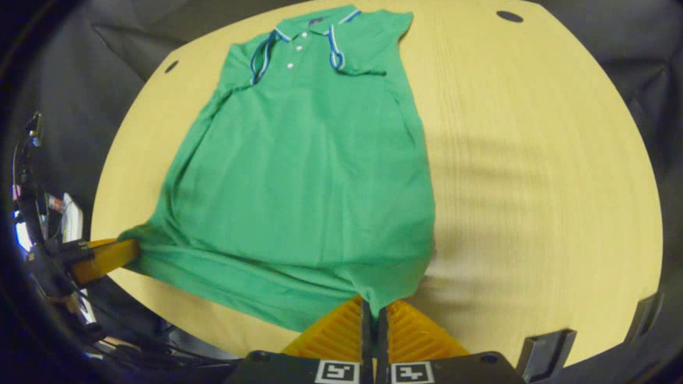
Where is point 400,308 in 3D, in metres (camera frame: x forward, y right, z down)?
(0.120, 0.030, 0.073)

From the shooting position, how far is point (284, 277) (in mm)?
205

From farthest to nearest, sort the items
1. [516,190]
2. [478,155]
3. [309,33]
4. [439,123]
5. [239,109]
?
[309,33]
[239,109]
[439,123]
[478,155]
[516,190]

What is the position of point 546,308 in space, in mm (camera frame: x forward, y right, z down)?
(141, 178, 123)

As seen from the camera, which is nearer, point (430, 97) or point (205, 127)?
point (430, 97)

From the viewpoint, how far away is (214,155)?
0.286m

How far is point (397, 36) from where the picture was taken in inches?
11.63

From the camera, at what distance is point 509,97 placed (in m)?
0.219

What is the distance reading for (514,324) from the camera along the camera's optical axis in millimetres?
147

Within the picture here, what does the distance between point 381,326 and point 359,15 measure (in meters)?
0.511

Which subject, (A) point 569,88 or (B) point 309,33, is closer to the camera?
(A) point 569,88

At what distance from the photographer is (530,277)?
0.516 feet

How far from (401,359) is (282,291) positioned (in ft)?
0.511

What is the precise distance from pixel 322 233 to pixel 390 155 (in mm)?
102

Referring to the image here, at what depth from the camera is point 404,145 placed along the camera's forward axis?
22.7 centimetres

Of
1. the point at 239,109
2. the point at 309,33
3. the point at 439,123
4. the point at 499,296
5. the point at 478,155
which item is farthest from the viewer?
the point at 309,33

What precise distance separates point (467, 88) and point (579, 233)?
0.724ft

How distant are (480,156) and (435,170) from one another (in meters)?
0.049

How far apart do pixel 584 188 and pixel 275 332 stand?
13.85 inches

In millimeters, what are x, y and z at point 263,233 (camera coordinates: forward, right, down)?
(232, -77, 46)

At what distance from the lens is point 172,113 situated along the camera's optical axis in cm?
38.1

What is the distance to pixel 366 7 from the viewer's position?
14.34 inches

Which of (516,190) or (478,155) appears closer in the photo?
(516,190)
